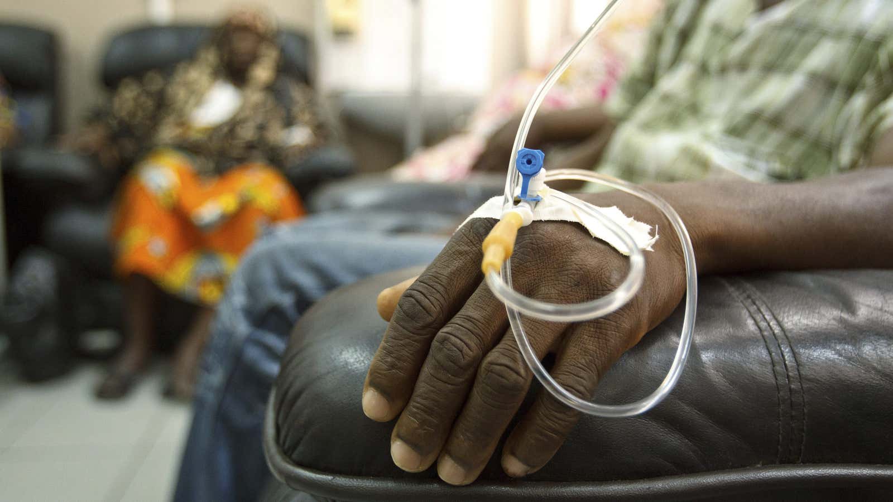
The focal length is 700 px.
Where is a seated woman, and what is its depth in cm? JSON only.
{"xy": [197, 179], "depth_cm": 213.0}
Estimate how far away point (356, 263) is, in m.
0.82
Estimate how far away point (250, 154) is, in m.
2.24
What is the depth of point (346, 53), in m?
3.11
